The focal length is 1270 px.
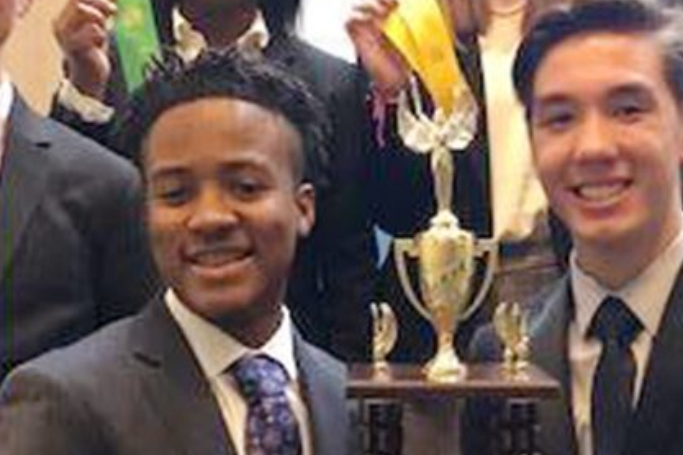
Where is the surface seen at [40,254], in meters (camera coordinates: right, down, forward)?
(-0.33, 0.03, 1.43)

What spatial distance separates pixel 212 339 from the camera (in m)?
1.27

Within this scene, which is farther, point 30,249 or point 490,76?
point 490,76

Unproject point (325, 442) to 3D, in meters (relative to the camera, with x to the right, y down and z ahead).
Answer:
(-0.02, 0.22, 1.28)

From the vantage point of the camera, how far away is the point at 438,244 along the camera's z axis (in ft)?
4.04

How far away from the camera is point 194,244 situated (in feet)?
4.11

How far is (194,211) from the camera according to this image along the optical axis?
126cm

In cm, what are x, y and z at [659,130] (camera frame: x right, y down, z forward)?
(33, -10, 131)

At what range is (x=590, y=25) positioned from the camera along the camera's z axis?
1.35 metres

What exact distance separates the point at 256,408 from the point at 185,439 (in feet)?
0.27

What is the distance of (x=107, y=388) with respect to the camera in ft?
3.99

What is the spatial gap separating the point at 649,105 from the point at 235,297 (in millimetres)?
470

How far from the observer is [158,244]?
1282 mm

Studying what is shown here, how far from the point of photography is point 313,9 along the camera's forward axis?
493 centimetres

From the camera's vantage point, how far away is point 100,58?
174cm

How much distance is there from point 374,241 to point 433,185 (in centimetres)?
13

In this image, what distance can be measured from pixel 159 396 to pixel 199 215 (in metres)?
0.18

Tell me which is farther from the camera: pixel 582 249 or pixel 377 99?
pixel 377 99

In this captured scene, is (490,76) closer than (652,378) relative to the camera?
No

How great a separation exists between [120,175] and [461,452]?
540 mm

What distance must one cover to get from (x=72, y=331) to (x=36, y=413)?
10.5 inches
